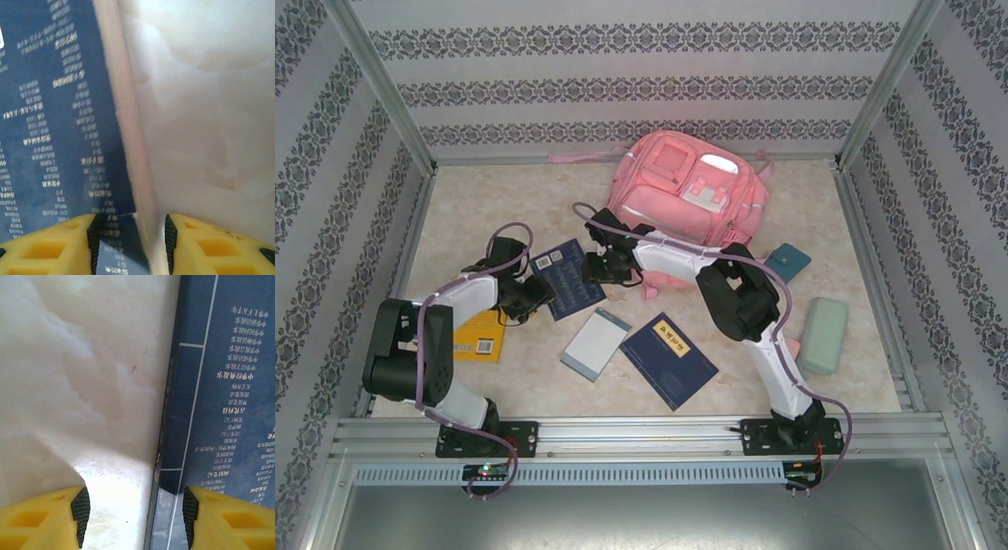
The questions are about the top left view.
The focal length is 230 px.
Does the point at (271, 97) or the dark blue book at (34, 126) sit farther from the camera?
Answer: dark blue book at (34, 126)
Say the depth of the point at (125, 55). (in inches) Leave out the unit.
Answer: 3.6
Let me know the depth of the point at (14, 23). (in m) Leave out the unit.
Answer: 0.097
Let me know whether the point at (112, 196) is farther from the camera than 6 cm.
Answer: yes
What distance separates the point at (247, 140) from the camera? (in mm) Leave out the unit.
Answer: 80
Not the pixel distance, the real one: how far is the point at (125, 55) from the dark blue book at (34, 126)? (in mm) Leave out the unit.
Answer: 52
